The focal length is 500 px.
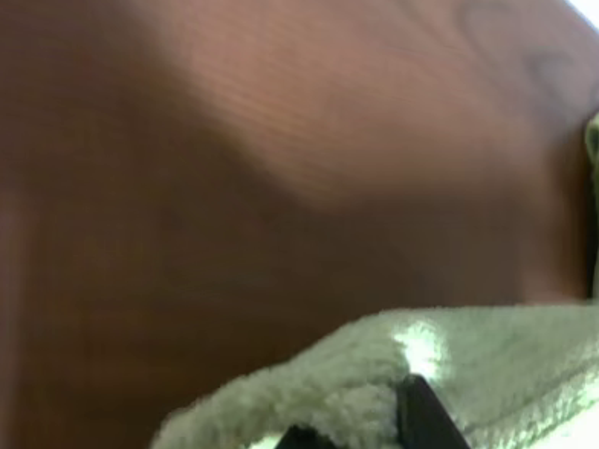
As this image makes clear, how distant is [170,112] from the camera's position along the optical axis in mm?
206

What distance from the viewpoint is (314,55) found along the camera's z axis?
256 mm

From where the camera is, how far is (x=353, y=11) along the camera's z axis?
279 mm

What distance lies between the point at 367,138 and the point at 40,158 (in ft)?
0.52

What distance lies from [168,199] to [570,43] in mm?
457

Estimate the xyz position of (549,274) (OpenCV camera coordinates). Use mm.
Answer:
(205, 41, 383)

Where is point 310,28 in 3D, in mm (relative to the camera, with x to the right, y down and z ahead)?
(7, -101, 257)

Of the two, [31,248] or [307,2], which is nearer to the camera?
[31,248]

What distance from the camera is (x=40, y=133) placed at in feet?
0.58

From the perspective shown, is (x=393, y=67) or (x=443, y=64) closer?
(x=393, y=67)

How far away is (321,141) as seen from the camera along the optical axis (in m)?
0.25

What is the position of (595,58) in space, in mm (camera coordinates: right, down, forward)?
(328, -185, 509)

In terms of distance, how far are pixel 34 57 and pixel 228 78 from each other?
73mm

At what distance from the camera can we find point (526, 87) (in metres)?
0.40

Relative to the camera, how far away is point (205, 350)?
20.3cm

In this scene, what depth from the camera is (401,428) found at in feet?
0.25

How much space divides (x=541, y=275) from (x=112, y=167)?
1.069 feet

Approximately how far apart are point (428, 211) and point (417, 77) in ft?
0.28

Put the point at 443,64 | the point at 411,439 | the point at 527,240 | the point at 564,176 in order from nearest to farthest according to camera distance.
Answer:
the point at 411,439 < the point at 443,64 < the point at 527,240 < the point at 564,176

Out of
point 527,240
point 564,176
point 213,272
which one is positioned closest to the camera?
point 213,272

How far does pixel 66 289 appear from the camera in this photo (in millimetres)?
177

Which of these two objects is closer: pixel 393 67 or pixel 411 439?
pixel 411 439

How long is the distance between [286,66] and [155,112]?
73mm
